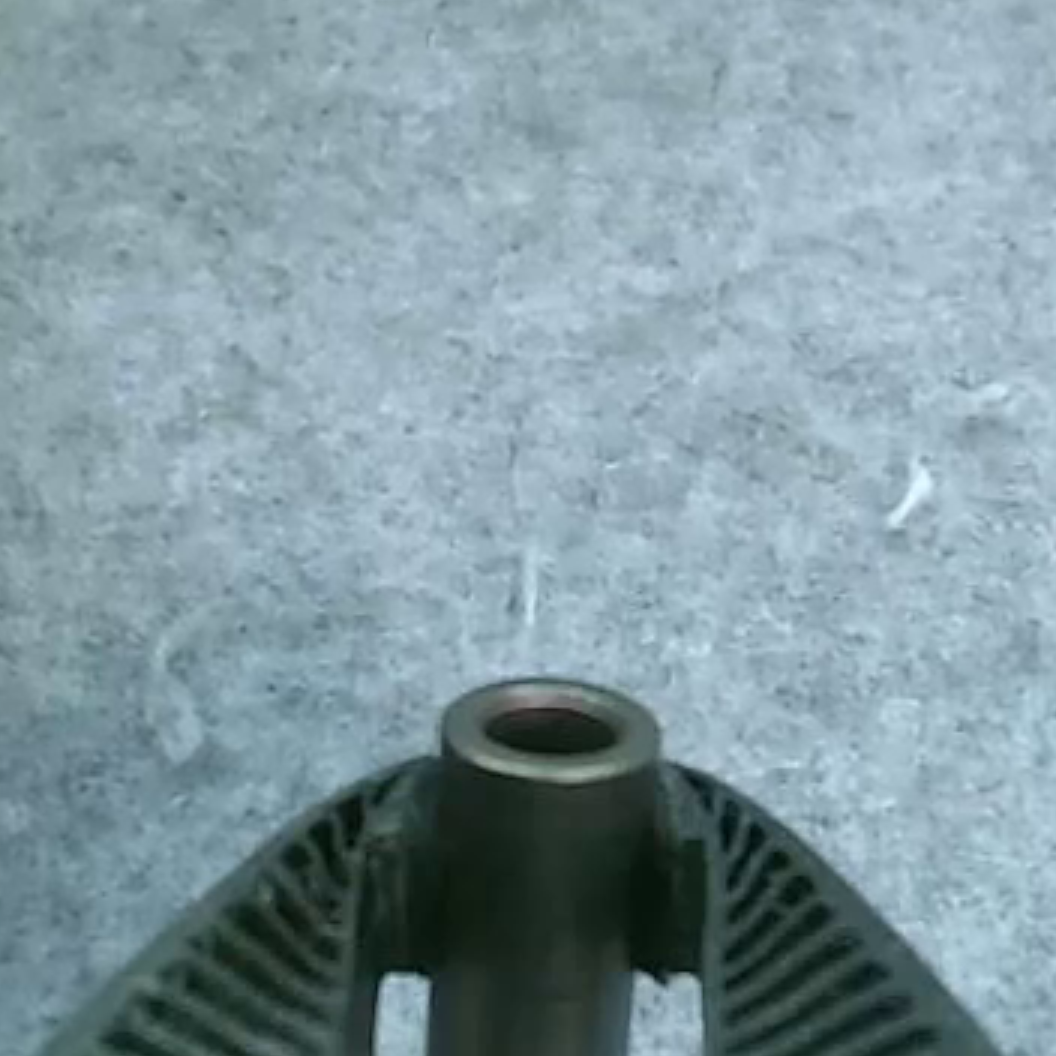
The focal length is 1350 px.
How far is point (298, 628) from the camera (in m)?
0.202
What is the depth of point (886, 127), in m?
0.221
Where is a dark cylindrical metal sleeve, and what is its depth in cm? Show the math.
Location: (544, 802)
Opposite edges: (441, 899), (627, 913)
Size in the image = √((627 - 441)² + (913 - 899)²) = 187 px
True size ≈ 1.6 cm
Distance from the camera = focal length × true size / size in the image = 1350 × 1.6 / 187 = 11.6 cm
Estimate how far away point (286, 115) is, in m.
0.225
